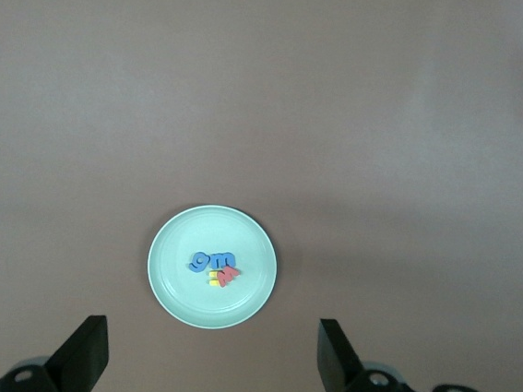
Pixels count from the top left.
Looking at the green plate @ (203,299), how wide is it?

7.8 inches

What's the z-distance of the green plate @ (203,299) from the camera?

22.9 inches

